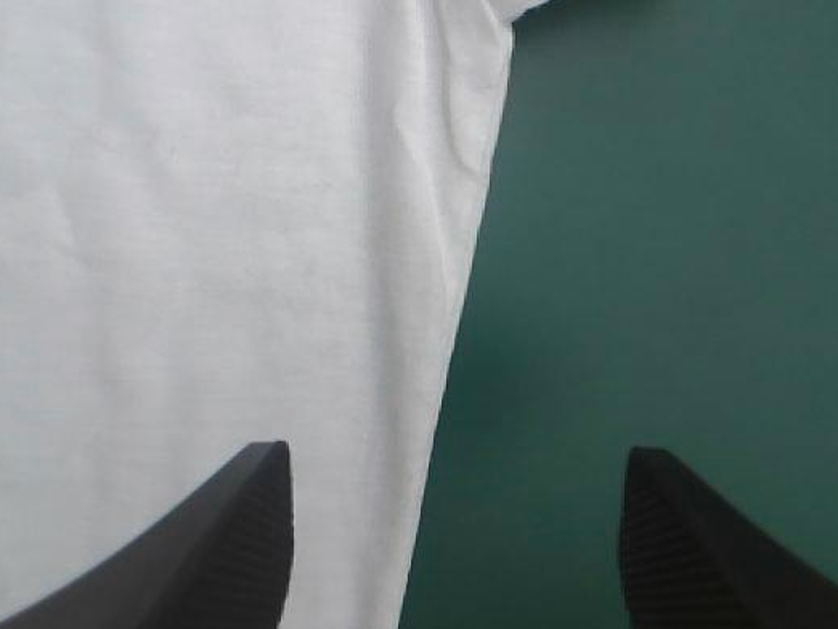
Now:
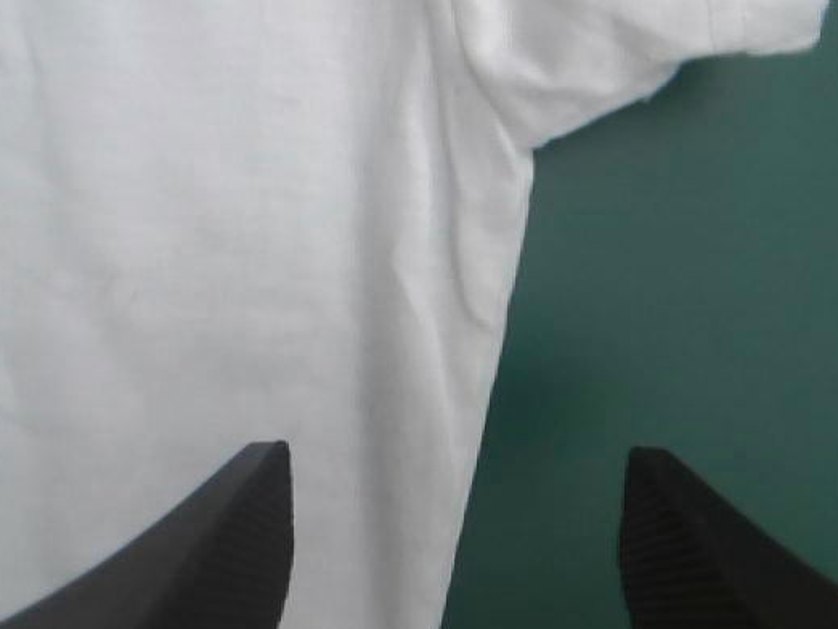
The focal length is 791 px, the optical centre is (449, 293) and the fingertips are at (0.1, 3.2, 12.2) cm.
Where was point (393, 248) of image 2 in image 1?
[394, 105]
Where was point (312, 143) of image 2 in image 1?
[323, 23]
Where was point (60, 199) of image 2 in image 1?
[108, 67]
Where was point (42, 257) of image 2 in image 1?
[94, 117]
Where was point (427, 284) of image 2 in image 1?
[424, 138]
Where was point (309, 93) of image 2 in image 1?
out of view
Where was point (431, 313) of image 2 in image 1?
[427, 160]
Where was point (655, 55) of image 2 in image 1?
out of view
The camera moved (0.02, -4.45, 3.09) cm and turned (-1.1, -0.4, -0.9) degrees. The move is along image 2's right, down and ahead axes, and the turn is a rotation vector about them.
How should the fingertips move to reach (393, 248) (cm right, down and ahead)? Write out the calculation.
In image 1: (394, 105)
Lens distortion: small
Corrected for the turn = (394, 105) rotated by (1.1, 0.4, 0.9) degrees = (402, 88)
Shift in y = 88 − 248 = -160 px
Pixels from centre = 88 − 293 = -205 px
Depth = (focal length × move down − pixels from centre × move ahead) / shift = (791 × (-4.45) − (-205) × 3.09) / (-160) = (-3519.95 − (-633.45)) / (-160) = -2886.5 / (-160) = 18.0 cm
Right of the camera = (x − centre x) × depth / focal length = (393 − 449) × 18.0 / 791 = -1.3 cm
Down from the camera = (y − centre y) × depth / focal length = (248 − 293) × 18.0 / 791 = -1.0 cm
Offset = (right, down, depth) − fingertips = (-1.3, -1.0, 18.0) − (0.1, 3.2, 12.2) = (-1.4, -4.2, 5.8) cm
Between the fingers? no
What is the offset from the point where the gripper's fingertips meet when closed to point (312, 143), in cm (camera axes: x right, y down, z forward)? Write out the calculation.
In image 1: (323, 23)
Lens distortion: small
Corrected for the turn = (323, 23) rotated by (1.1, 0.4, 0.9) degrees = (332, 4)
Shift in y = 4 − 143 = -139 px
Pixels from centre = 4 − 293 = -289 px
Depth = (focal length × move down − pixels from centre × move ahead) / shift = (791 × (-4.45) − (-289) × 3.09) / (-139) = (-3519.95 − (-893.01)) / (-139) = -2626.94 / (-139) = 18.9 cm
Right of the camera = (x − centre x) × depth / focal length = (312 − 449) × 18.9 / 791 = -3.3 cm
Down from the camera = (y − centre y) × depth / focal length = (143 − 293) × 18.9 / 791 = -3.6 cm
Offset = (right, down, depth) − fingertips = (-3.3, -3.6, 18.9) − (0.1, 3.2, 12.2) = (-3.4, -6.8, 6.7) cm
Between the fingers? no
